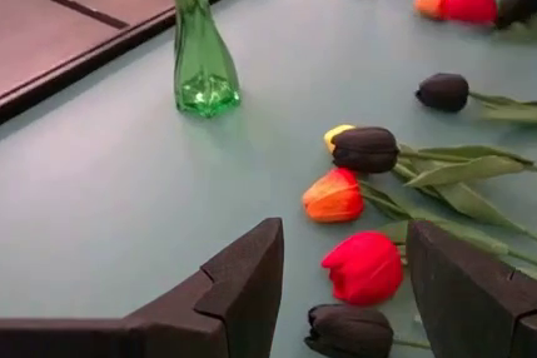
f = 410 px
- the orange flower at <331, 198> physical width: 4.0 cm
- the black flower at <364, 145> tip-to-tip length: 4.6 cm
- distance from camera to the orange flower at <331, 198>: 27.8 cm
- d(the red flower at <364, 263>, the black flower at <364, 145>): 8.2 cm
- which nearer the black flower at <364, 145> or the black tulip at <351, 336>: the black tulip
